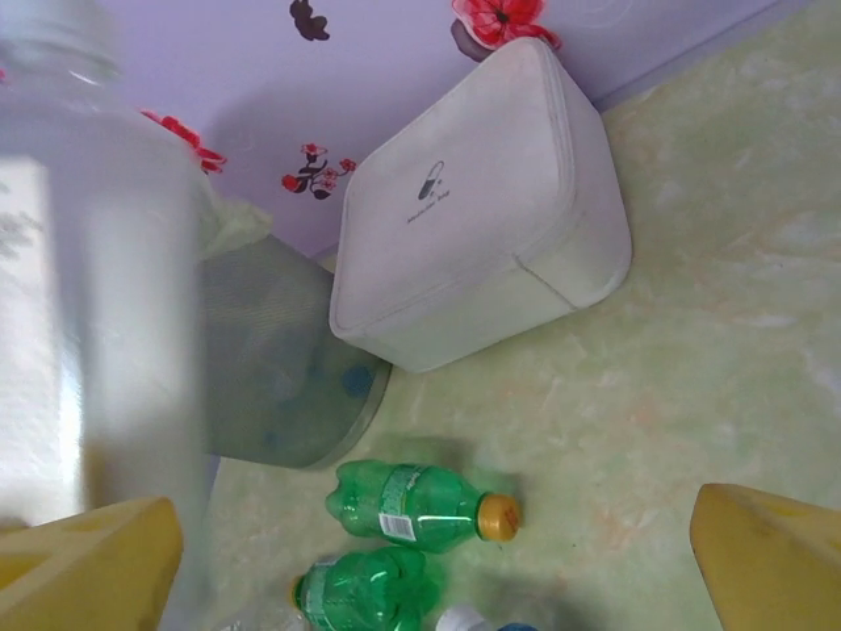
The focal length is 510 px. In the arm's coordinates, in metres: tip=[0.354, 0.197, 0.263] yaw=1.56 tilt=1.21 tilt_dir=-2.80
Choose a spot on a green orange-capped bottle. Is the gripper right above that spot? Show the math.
Green orange-capped bottle: pixel (422, 506)
Where the gripper would land: (802, 619)
Gap right in the image ≈ -0.190 m
Gap up in the image ≈ 0.082 m
Image right, in the arm's axes = (cos(yaw), sin(yaw)) = (cos(1.56), sin(1.56)) = (0.011, 1.000)
Image up, in the arm's axes = (-sin(yaw), cos(yaw)) = (-1.000, 0.011)
Move = gap right × image right + gap up × image up = -0.190 × (0.011, 1.000) + 0.082 × (-1.000, 0.011) = (-0.084, -0.189) m
New position = tip + move = (0.354, 0.197) + (-0.084, -0.189) = (0.270, 0.008) m
Distance to move = √((-0.084)² + (-0.189)²) = 0.207 m
Lined up (within 0.02 m)? 0.207 ≥ 0.02, so no
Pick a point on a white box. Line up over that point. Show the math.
White box: pixel (486, 230)
Where the gripper would land: (802, 619)
Gap right in the image ≈ -0.080 m
Gap up in the image ≈ 0.242 m
Image right, in the arm's axes = (cos(yaw), sin(yaw)) = (cos(1.56), sin(1.56)) = (0.011, 1.000)
Image up, in the arm's axes = (-sin(yaw), cos(yaw)) = (-1.000, 0.011)
Move = gap right × image right + gap up × image up = -0.080 × (0.011, 1.000) + 0.242 × (-1.000, 0.011) = (-0.243, -0.077) m
New position = tip + move = (0.354, 0.197) + (-0.243, -0.077) = (0.111, 0.120) m
Distance to move = √((-0.243)² + (-0.077)²) = 0.255 m
Lined up already (within 0.02 m)? 0.255 ≥ 0.02, so no
